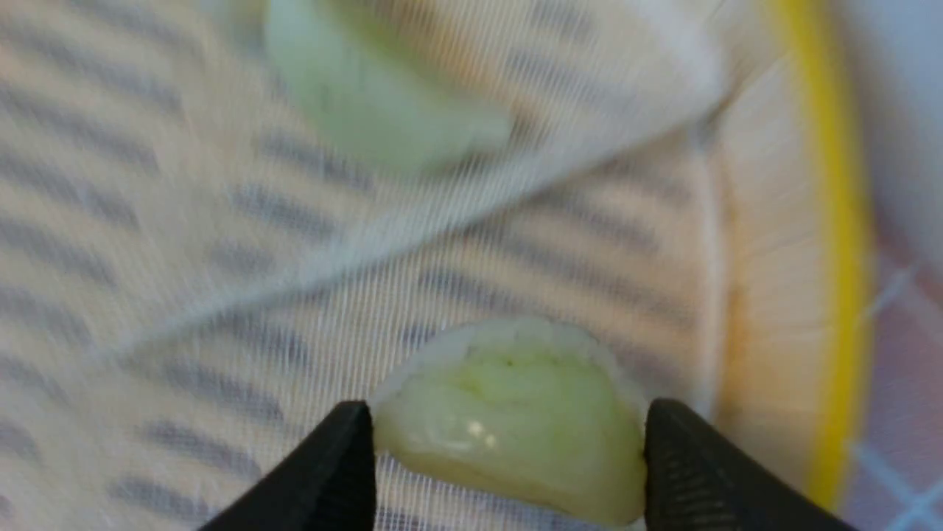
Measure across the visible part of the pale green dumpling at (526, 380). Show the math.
Real span ≈ 3.4 cm
Edge pixels: (495, 494), (544, 319)
Span in the image = sqrt((544 - 495)^2 + (494 - 319)^2) = 182 px
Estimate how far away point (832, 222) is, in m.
0.146
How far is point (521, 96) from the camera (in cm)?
17.1
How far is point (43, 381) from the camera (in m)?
0.165
